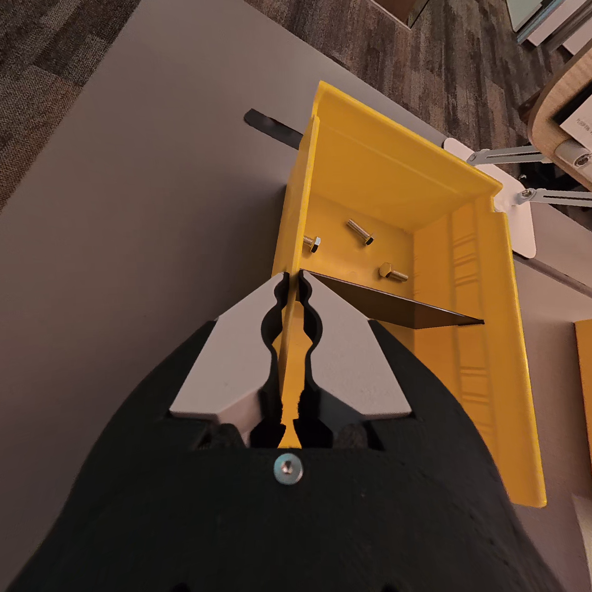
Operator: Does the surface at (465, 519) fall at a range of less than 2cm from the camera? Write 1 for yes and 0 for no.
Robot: 0
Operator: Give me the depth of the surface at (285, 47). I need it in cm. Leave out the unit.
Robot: 33
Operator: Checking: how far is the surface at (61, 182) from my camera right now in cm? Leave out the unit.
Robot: 20
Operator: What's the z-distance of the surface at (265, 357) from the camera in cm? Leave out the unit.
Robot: 8
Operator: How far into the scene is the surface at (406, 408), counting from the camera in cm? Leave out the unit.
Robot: 7
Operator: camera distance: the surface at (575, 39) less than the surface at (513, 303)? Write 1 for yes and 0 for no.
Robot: 0
